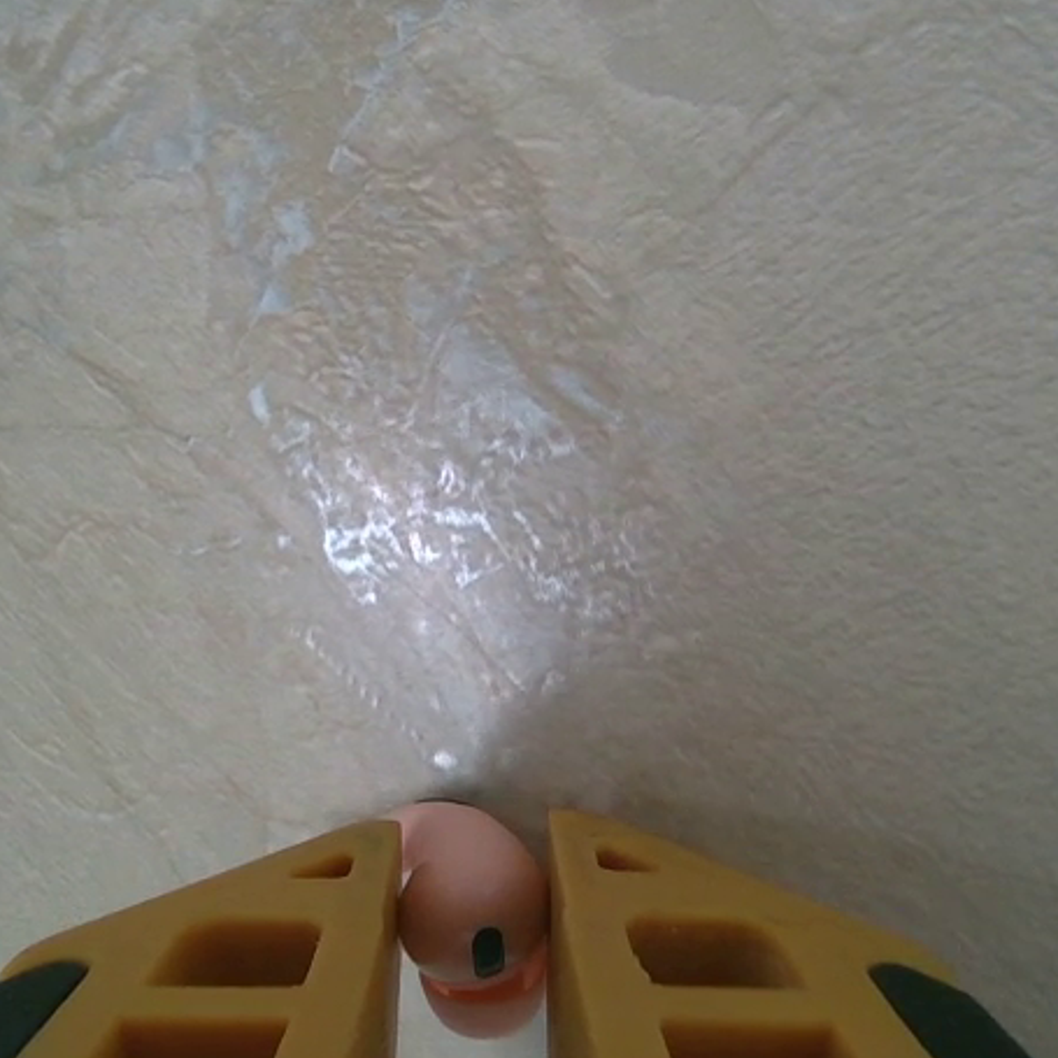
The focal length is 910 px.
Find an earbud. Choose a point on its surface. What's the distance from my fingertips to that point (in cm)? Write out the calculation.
Where the fingertips would meet: at (489, 878), depth ≈ 9.4 cm
Earbud: at (470, 903), depth ≈ 8.3 cm
Forward = object depth − fingertip depth = 8.3 − 9.4 = -1.1 cm
Right of the fingertips ≈ -0.2 cm
Down from the fingertips ≈ -0.2 cm
Total distance = √(forward² + right² + down²) = √((-1.1)² + (-0.2)² + (-0.2)²) = 1.1 cm
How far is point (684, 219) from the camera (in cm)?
8.7
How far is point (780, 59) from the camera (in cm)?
8.2
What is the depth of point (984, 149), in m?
0.08
